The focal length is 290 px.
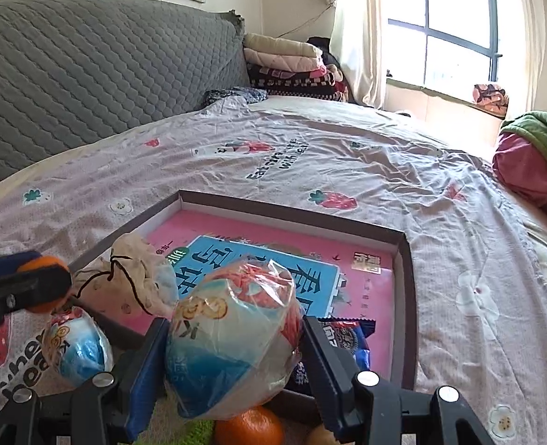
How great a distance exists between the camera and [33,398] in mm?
48

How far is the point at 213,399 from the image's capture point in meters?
0.080

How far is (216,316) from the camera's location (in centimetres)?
9.0

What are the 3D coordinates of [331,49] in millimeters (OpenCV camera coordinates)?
(566, -1551, 2223)

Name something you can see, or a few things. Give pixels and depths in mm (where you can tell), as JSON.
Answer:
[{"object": "wrapped egg-shaped snack", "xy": [235, 338], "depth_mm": 85}, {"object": "green ring", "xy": [169, 444]}, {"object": "grey quilted headboard", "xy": [29, 85], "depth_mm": 497}, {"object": "beige drawstring pouch", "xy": [127, 279], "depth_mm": 190}, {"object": "dark blue snack packet", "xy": [343, 338], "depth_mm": 178}]

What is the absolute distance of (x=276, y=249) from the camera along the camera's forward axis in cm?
31.5

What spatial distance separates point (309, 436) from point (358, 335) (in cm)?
7.5

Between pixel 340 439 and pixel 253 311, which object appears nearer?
pixel 340 439

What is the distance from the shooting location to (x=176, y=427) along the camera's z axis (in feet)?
0.446

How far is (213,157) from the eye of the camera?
1.827ft

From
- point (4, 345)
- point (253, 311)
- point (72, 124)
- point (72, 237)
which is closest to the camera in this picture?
point (253, 311)

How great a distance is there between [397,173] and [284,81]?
1.459 m

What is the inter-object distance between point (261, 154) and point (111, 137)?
1.755 ft

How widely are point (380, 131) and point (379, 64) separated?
1.635 metres

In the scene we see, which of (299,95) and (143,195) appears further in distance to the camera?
(299,95)

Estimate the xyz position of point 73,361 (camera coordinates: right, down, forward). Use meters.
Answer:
(-0.116, 0.081, 0.125)

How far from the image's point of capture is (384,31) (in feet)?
6.535

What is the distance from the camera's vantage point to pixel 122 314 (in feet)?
0.614
